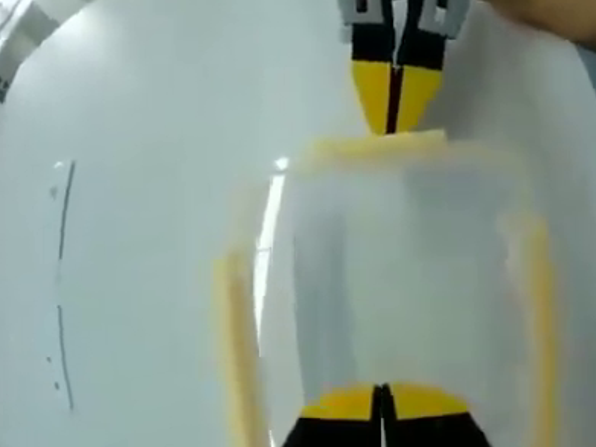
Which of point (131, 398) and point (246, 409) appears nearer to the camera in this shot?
point (246, 409)

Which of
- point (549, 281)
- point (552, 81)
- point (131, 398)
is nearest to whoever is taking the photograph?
point (549, 281)

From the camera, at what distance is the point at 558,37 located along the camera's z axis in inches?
7.72

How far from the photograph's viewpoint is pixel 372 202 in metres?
0.214

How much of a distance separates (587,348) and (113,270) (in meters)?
0.406

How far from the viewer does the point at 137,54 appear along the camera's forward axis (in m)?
0.347

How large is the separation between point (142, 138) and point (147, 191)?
0.063 m

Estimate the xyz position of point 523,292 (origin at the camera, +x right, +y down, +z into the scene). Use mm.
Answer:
(147, 46, 171)

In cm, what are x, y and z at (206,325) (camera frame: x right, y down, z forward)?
(-7.3, 7.6, 23.2)

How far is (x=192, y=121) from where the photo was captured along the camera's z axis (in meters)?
0.279

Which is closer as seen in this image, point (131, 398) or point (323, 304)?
point (323, 304)

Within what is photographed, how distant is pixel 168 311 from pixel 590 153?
0.368 meters

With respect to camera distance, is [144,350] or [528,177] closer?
[528,177]

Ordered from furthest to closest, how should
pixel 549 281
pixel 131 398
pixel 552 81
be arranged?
1. pixel 131 398
2. pixel 552 81
3. pixel 549 281

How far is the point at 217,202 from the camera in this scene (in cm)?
25.0

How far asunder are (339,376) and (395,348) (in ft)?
0.139

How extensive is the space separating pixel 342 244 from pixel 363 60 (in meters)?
0.119

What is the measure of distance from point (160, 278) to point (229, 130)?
135mm

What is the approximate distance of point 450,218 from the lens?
0.644 ft

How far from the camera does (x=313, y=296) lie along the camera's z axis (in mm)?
212

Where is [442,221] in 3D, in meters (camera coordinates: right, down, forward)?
(0.095, -0.001, 0.197)

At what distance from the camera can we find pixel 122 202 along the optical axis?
0.941 feet

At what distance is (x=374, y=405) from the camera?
0.283 feet
